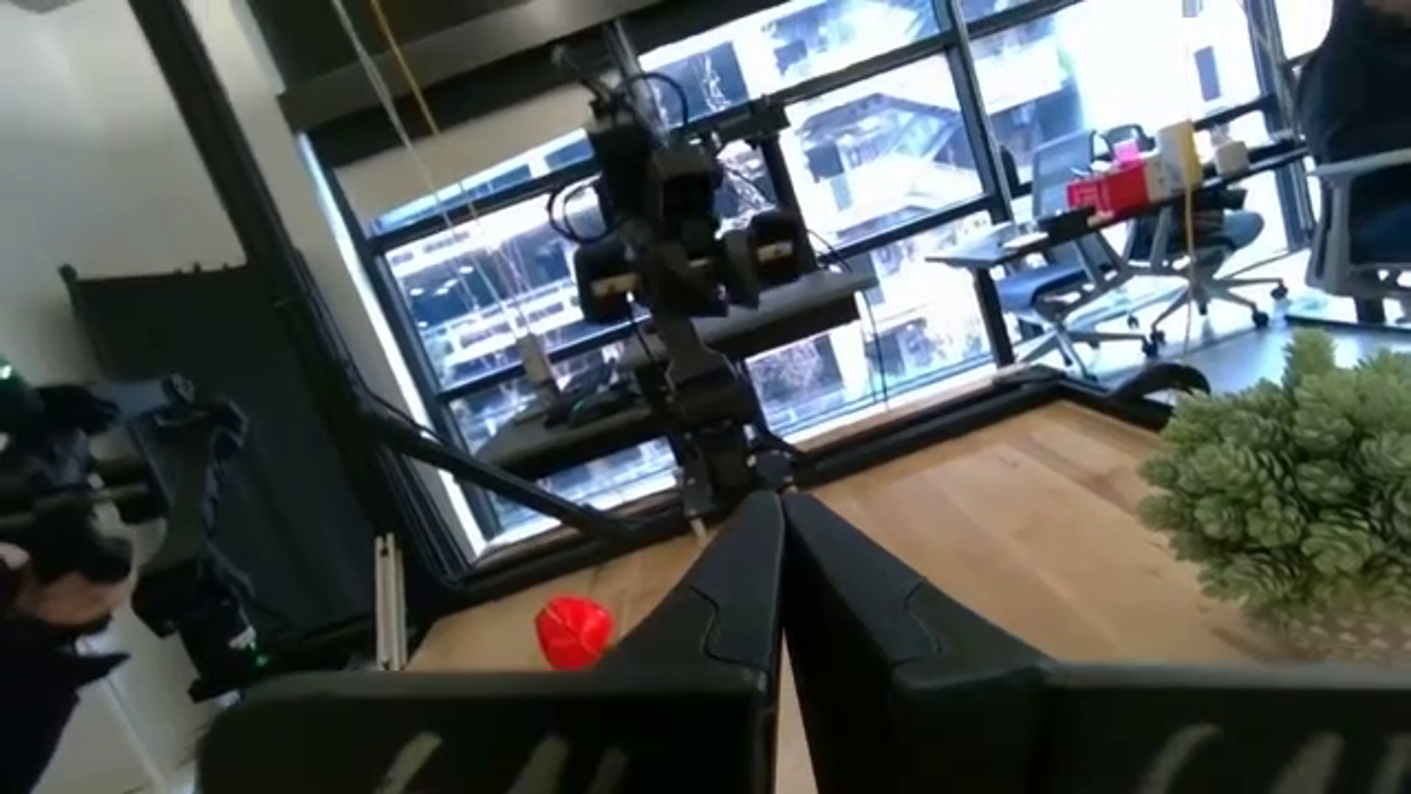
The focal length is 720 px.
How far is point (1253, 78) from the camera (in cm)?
343.9
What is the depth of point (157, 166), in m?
2.543
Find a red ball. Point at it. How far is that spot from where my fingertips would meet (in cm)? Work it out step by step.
Where the fingertips would meet: at (787, 519), depth ~ 10.9 cm
Red ball: at (569, 620), depth ~ 56.2 cm
Forward = object depth - fingertip depth = 56.2 - 10.9 = 45.3 cm
Right of the fingertips ~ -12.7 cm
Down from the fingertips ~ 15.7 cm
Distance = sqrt(forward**2 + right**2 + down**2) = sqrt(45.3**2 + (-12.7)**2 + 15.7**2) = 49.6 cm
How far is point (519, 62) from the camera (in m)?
3.276
